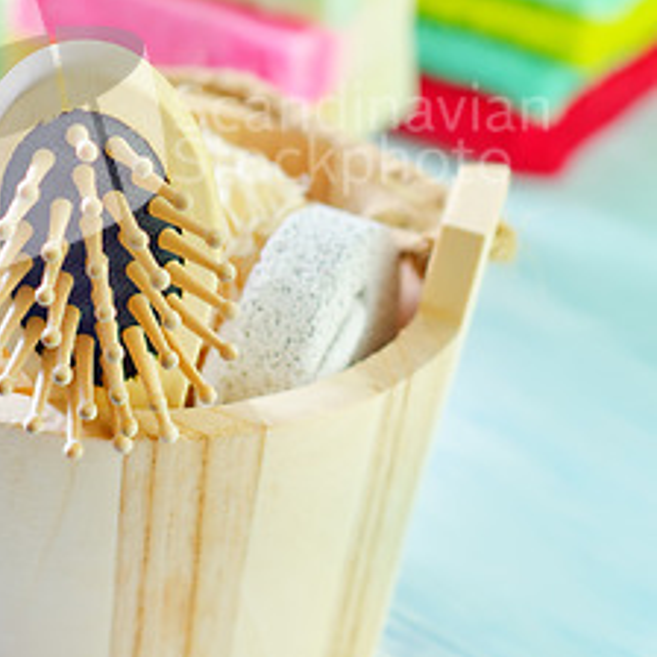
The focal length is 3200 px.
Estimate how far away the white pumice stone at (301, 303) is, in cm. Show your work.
Opposite edges: (324, 205), (224, 403)
Actual size ~ 4.2 cm
Apparent size = sqrt((324 - 224)**2 + (403 - 205)**2) = 222 px
Depth = focal length * actual size / apparent size = 3200 * 4.2 / 222 = 60.5 cm
